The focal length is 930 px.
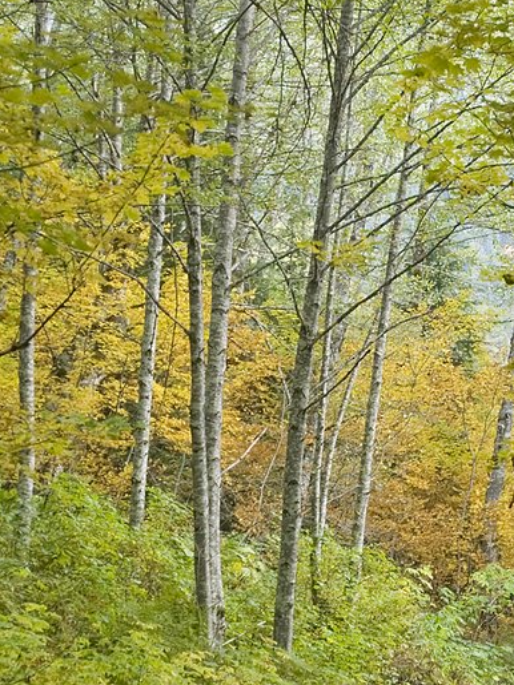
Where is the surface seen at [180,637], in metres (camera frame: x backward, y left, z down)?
(-8.63, 0.72, 2.79)

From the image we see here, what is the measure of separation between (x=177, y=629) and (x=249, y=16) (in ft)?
22.5

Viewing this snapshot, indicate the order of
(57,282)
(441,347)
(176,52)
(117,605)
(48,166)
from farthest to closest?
(441,347) > (57,282) > (117,605) > (48,166) > (176,52)

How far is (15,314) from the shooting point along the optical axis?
491 centimetres

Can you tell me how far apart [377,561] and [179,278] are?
560cm

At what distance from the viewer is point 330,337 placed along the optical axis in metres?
15.2

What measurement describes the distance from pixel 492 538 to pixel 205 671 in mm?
13478

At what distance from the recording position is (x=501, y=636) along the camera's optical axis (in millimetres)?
19096

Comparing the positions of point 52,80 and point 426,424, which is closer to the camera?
point 52,80

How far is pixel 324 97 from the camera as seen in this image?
17475 millimetres

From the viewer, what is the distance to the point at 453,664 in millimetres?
13834

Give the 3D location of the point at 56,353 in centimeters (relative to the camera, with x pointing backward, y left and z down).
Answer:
(-1433, 306, 18)

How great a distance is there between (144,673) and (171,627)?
5.59 feet

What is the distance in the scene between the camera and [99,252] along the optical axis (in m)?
3.93

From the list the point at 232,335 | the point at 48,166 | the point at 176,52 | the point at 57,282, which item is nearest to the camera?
the point at 176,52

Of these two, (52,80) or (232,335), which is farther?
(232,335)

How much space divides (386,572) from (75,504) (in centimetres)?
566

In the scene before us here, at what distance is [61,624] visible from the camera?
782 cm

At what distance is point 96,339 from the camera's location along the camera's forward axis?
46.2 ft

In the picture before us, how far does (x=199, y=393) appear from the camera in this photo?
9.09 meters

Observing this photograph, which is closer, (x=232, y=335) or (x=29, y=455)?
(x=29, y=455)

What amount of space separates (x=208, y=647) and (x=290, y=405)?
282cm

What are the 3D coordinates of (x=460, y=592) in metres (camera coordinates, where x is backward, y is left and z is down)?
(-20.24, -4.50, 5.54)
